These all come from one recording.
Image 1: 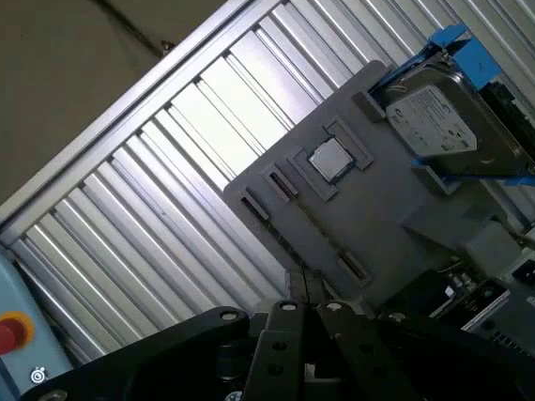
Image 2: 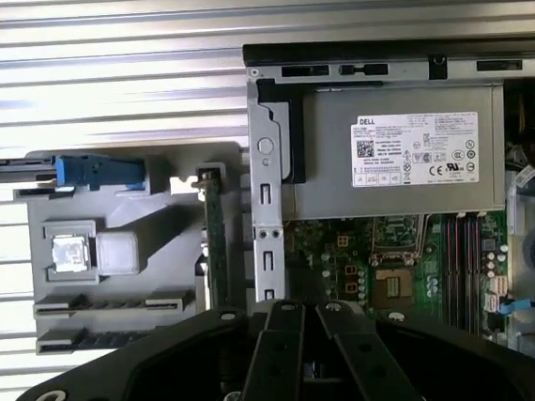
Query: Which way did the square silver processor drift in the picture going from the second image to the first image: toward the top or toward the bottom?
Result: toward the top
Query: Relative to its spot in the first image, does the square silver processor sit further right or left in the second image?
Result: left
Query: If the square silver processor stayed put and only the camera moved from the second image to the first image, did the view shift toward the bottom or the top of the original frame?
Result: the bottom
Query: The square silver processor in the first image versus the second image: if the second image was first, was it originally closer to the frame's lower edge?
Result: yes
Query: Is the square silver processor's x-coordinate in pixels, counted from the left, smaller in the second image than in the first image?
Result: yes
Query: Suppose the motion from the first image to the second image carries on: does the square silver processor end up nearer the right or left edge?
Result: left
